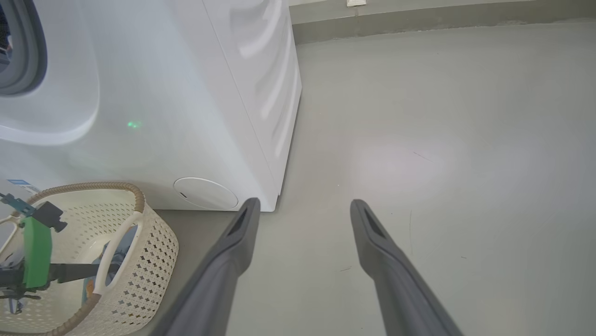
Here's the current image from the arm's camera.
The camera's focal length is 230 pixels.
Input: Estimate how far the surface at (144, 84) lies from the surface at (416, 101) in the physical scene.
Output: 54.9 cm
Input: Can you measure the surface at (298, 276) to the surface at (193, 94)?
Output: 28.3 cm
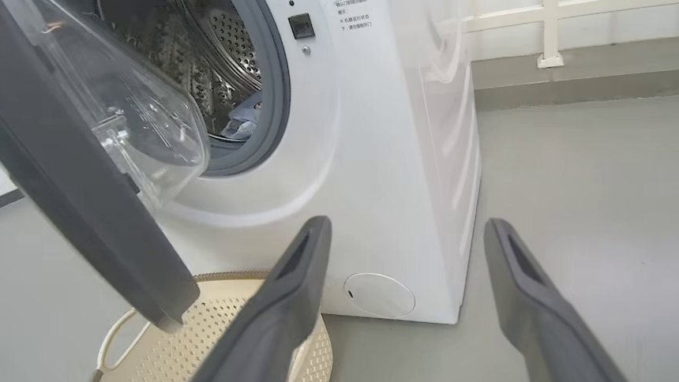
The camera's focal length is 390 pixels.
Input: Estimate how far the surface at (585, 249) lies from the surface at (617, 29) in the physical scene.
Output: 77.2 cm
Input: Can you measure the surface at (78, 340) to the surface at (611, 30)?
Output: 147.2 cm
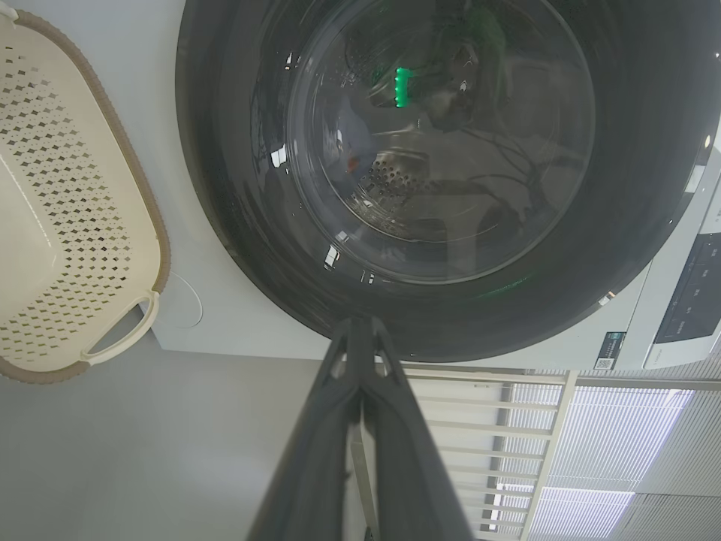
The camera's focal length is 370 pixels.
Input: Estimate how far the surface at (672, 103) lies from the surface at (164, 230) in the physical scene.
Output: 51.6 cm
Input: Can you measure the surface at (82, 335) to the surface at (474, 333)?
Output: 41.8 cm
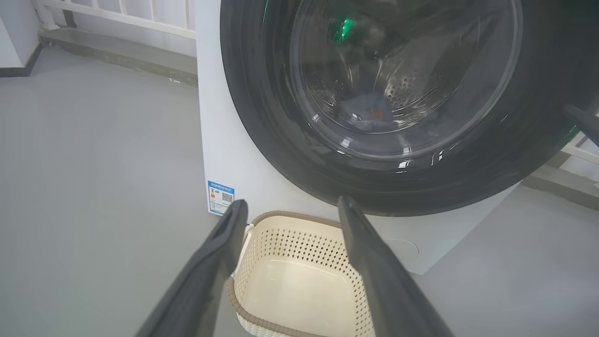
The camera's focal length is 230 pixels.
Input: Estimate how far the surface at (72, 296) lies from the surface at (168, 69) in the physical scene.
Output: 98.9 cm
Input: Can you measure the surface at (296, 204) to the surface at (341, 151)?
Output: 16.5 cm
